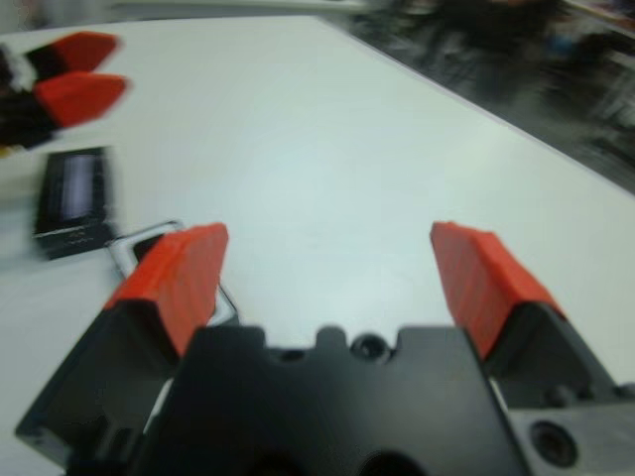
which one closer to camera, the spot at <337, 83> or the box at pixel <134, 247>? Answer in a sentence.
The spot at <337, 83> and the box at pixel <134, 247> differ in depth, and the closer of them is the box at pixel <134, 247>.
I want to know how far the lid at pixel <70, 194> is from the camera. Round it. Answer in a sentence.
The distance from the camera to the lid at pixel <70, 194> is 23 centimeters.
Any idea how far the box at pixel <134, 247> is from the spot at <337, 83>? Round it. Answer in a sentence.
The direct distance between the box at pixel <134, 247> and the spot at <337, 83> works out to 47 centimeters.
